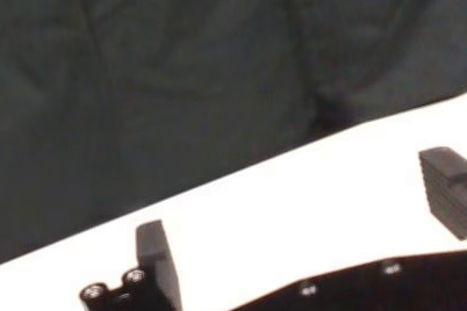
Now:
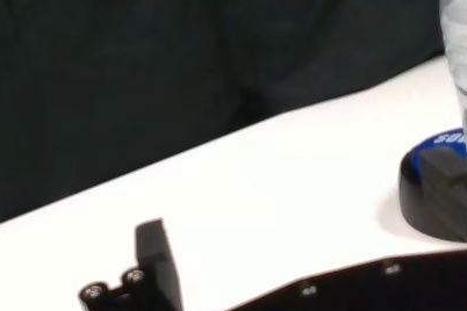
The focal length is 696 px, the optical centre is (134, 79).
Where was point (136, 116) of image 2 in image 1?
[211, 126]
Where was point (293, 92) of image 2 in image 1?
[374, 101]
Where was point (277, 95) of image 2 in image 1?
[356, 104]
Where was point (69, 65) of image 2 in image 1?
[144, 75]
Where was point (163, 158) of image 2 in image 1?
[238, 169]
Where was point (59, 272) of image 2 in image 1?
hidden
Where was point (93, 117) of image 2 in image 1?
[168, 128]
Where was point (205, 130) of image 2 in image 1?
[281, 140]
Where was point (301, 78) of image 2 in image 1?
[382, 86]
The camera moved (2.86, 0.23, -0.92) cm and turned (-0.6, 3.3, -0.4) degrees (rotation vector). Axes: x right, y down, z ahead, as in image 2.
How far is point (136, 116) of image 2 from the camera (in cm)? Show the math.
Same point in image 1: (211, 126)
Lens distortion: small
With the camera's turn undone = (211, 126) rotated by (0.6, -3.3, 0.4) degrees = (170, 119)
Shift in x = 170 − 136 = 34 px
Pixels from centre = 170 − 134 = 36 px
Depth = (focal length × move right − pixels from centre × move ahead) ÷ shift = (696 × 2.86 − 36 × (-0.92)) ÷ 34 = (1990.56 − (-33.12)) ÷ 34 = 2023.68 ÷ 34 = 59.5 cm
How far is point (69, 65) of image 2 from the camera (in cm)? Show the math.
Same point in image 1: (144, 75)
Lens distortion: small
With the camera's turn undone = (144, 75) rotated by (0.6, -3.3, 0.4) degrees = (104, 68)
Shift in x = 104 − 69 = 35 px
Pixels from centre = 104 − 134 = -30 px
Depth = (focal length × move right − pixels from centre × move ahead) ÷ shift = (696 × 2.86 − (-30) × (-0.92)) ÷ 35 = (1990.56 − 27.6) ÷ 35 = 1962.96 ÷ 35 = 56.1 cm
